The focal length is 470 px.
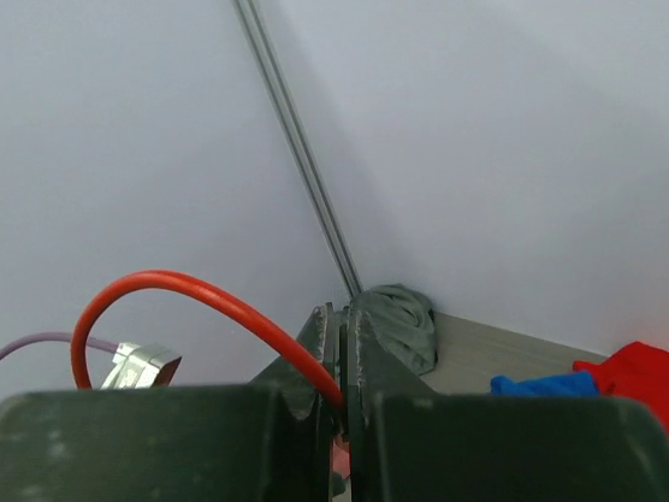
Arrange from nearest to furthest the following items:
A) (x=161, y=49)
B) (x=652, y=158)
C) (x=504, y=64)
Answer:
(x=652, y=158), (x=504, y=64), (x=161, y=49)

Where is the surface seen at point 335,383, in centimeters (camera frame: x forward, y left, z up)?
(8.7, 0.0, -2.4)

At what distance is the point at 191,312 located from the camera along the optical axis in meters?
0.83

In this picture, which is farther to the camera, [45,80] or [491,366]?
[491,366]

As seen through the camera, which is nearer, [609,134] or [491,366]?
[609,134]

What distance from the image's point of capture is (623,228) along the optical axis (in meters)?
0.62

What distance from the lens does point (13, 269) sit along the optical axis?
0.63m

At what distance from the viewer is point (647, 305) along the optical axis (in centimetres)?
66.9

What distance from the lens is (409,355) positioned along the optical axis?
0.88 m

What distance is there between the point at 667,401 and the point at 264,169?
29.34 inches

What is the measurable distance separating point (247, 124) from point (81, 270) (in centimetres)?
36.8

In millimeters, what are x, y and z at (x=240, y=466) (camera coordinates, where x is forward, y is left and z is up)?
(32, 6, -15)

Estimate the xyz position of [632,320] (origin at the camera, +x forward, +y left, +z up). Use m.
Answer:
(0.702, -0.460, -0.108)

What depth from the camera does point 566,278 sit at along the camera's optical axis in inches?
28.94

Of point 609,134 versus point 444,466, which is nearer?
point 444,466

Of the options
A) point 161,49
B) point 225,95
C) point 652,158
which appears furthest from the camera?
point 225,95

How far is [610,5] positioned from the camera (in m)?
0.49

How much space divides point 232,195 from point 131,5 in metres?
0.32

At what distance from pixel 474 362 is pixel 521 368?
0.273ft

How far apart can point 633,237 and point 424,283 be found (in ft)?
1.38

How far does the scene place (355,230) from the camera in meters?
1.01

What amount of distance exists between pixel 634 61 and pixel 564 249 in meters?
0.29

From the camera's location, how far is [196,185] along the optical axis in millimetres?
803
